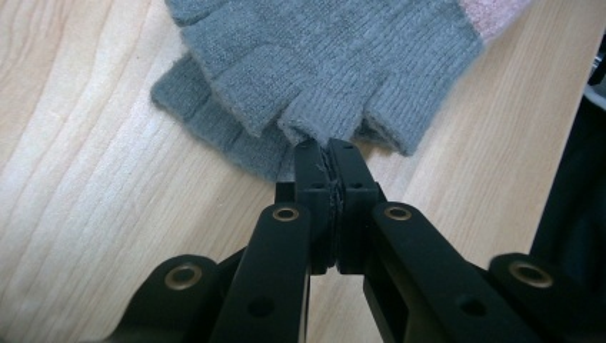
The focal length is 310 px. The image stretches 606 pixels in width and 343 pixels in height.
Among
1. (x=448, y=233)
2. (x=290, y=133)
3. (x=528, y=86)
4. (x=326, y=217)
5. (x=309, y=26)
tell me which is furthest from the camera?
(x=528, y=86)

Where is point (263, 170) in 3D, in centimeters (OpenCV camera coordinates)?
(-1.8, 0.0, 14.0)

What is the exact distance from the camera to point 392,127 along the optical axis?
0.415ft

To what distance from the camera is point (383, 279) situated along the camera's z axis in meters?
0.076

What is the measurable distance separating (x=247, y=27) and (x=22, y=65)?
10.4 centimetres

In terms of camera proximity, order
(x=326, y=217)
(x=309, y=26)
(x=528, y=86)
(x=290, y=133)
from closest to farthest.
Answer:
(x=326, y=217) < (x=290, y=133) < (x=309, y=26) < (x=528, y=86)

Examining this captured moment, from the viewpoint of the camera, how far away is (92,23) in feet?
0.477

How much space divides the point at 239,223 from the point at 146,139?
0.057 m

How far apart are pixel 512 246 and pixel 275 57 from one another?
0.153 m

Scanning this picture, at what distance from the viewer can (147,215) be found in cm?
13.6

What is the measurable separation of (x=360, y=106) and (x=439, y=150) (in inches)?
2.42

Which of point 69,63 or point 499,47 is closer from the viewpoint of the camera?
point 69,63

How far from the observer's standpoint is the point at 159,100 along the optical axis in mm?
141

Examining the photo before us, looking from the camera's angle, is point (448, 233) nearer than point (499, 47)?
Yes

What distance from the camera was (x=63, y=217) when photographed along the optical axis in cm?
13.1

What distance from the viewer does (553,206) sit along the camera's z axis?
0.190m

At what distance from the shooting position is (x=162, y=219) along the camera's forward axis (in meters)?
0.137

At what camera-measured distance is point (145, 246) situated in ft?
0.441

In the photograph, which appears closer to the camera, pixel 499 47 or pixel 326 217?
pixel 326 217

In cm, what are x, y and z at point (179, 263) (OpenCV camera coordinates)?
(-2.5, 1.9, 6.2)

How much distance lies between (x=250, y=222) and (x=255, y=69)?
0.067m

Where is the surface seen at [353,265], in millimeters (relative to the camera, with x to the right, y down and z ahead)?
(15, 27, 89)

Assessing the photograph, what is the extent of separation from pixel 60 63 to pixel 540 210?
252 mm
